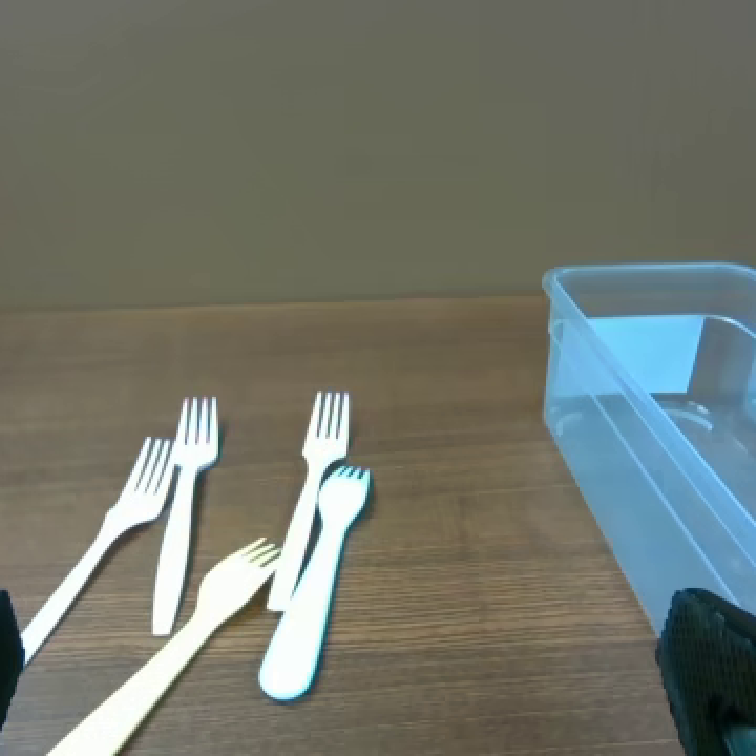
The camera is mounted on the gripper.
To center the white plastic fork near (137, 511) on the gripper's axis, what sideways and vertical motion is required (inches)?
Shift 5 inches left and 6 inches down.
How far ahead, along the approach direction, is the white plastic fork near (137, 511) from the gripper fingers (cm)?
23 centimeters or so.
